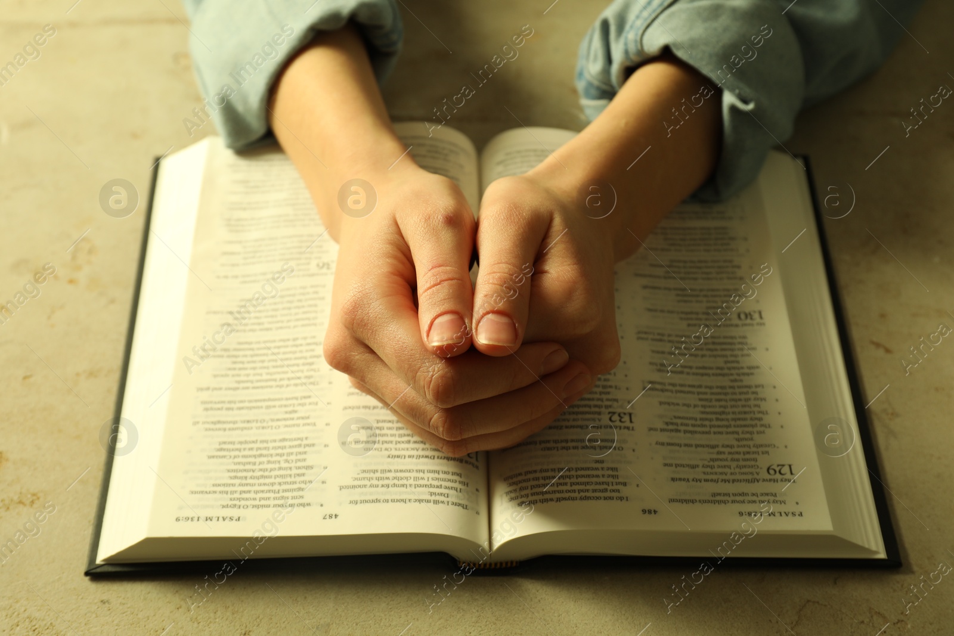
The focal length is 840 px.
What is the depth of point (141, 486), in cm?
31.3
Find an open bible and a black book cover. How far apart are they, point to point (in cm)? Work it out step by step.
Open bible: pixel (579, 483), depth ≈ 30.6 cm
Black book cover: pixel (532, 562), depth ≈ 30.7 cm
Offset in the image plane ≈ 3.4 cm
Depth offset = 30.7 - 30.6 = 0.1 cm
Total distance = sqrt(offset in the image plane^2 + depth offset^2) = sqrt(3.4^2 + 0.1^2) = 3.4 cm
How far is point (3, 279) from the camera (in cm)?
37.7
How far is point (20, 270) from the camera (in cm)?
37.9
